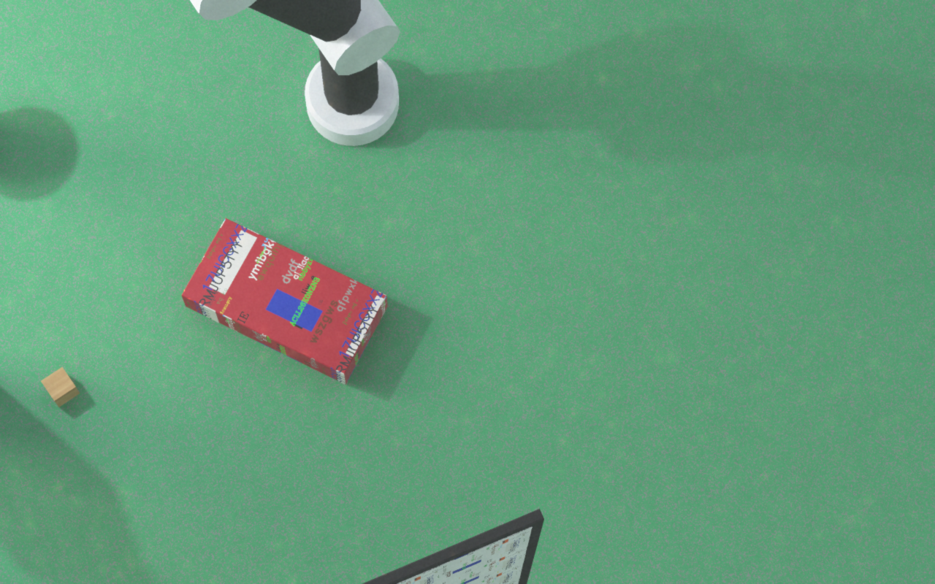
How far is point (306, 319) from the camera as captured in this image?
1.851 meters

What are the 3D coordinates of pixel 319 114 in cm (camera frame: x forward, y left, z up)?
(191.6, 14.1, 17.0)

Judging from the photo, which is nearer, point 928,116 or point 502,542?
point 502,542

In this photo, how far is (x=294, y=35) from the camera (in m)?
1.979

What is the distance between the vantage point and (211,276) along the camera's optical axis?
6.111 ft

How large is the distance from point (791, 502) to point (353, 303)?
442mm

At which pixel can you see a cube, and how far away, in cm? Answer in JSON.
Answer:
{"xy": [60, 387], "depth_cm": 184.0}

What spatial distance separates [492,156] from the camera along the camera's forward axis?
76.50 inches

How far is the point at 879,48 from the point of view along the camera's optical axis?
1.986 metres

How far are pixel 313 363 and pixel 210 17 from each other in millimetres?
426

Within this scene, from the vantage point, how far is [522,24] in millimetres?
1987

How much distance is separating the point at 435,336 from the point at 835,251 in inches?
15.40

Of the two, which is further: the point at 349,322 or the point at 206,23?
the point at 206,23

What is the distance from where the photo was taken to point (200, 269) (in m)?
1.865

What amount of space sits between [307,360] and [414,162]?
0.750 ft

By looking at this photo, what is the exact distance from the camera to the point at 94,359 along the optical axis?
1873 millimetres

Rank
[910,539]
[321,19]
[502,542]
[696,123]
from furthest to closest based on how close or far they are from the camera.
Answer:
[696,123]
[910,539]
[321,19]
[502,542]

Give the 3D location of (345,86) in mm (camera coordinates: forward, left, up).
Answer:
(1851, 112, 189)
